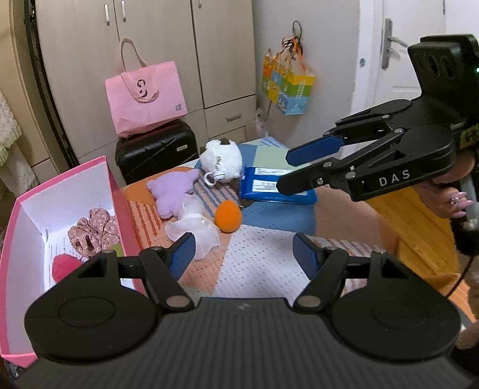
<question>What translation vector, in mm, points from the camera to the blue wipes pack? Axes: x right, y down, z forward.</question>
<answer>31, 11, 367</answer>
